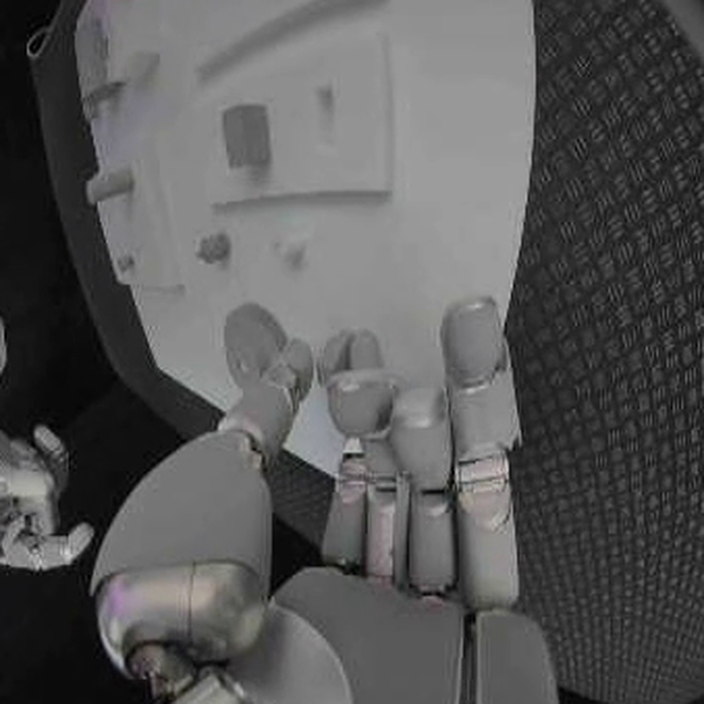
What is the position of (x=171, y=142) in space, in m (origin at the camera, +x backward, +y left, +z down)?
(-0.150, 0.115, -0.120)

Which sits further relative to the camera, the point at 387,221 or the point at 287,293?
the point at 287,293

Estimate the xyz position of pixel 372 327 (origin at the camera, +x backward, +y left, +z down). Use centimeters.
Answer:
(-14.1, -1.0, -1.0)

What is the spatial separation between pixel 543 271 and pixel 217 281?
19.1 centimetres

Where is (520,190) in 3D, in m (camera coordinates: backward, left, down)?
(-0.088, -0.060, -0.048)

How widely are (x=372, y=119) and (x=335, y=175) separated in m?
0.024

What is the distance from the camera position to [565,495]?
0.119 meters

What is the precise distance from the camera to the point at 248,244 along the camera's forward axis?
15.7 cm

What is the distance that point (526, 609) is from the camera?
6.22 inches

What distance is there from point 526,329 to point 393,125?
82 millimetres

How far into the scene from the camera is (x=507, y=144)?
0.276 feet

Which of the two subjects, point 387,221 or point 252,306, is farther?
point 252,306

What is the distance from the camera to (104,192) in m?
0.147

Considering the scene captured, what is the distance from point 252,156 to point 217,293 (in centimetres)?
10.7

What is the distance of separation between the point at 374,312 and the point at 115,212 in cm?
25.8

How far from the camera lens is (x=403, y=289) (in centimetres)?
12.5

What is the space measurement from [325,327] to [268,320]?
0.126ft

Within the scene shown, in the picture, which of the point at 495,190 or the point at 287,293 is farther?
the point at 287,293

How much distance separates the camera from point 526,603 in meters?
0.156

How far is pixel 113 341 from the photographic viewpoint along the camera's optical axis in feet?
1.424

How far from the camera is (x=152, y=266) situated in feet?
0.668
